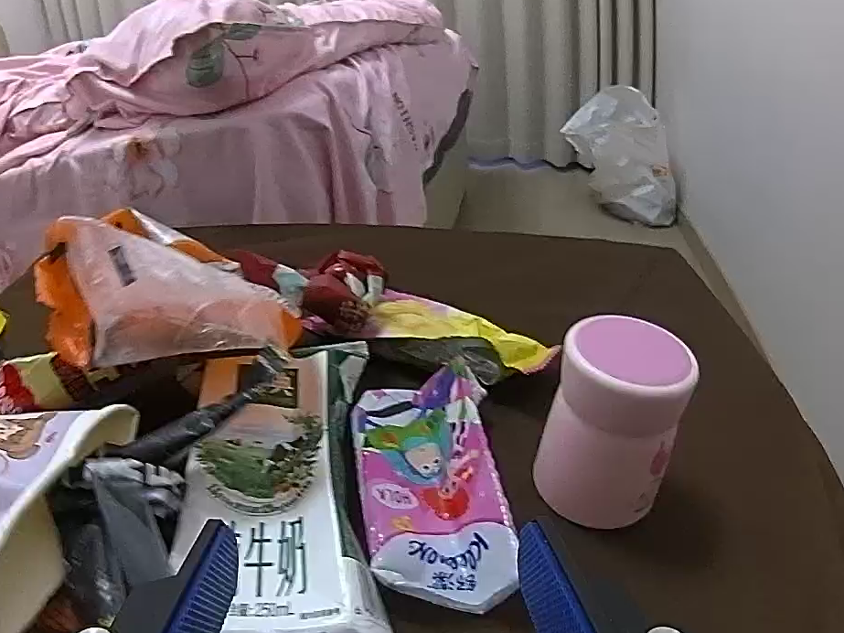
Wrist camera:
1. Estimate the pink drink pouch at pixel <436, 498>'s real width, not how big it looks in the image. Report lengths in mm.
50 mm
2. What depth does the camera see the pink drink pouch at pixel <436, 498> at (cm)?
21.1 cm
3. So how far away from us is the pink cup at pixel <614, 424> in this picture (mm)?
173 mm
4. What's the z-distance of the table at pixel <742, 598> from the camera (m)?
0.167 m
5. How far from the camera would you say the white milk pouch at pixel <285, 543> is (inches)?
6.5 in
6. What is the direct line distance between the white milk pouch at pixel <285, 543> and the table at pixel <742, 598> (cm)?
16.6 cm
